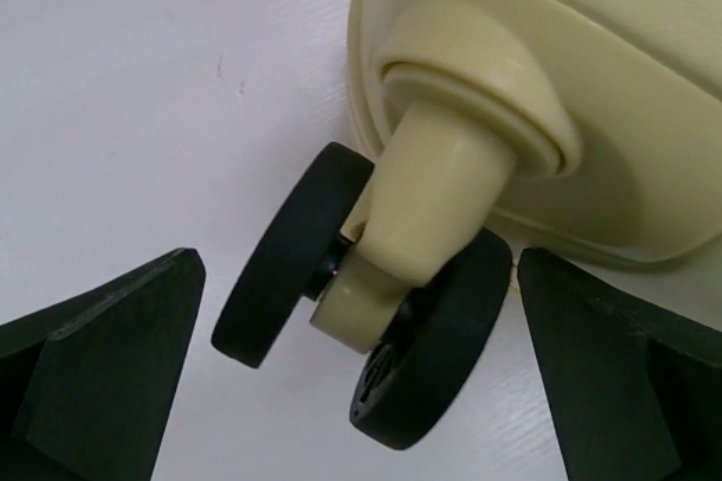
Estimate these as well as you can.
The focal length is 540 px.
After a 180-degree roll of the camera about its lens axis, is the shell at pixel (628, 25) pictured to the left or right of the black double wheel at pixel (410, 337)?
left
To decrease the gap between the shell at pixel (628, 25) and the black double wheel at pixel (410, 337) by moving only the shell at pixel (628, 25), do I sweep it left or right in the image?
left
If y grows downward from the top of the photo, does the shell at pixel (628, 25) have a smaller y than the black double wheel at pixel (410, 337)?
yes
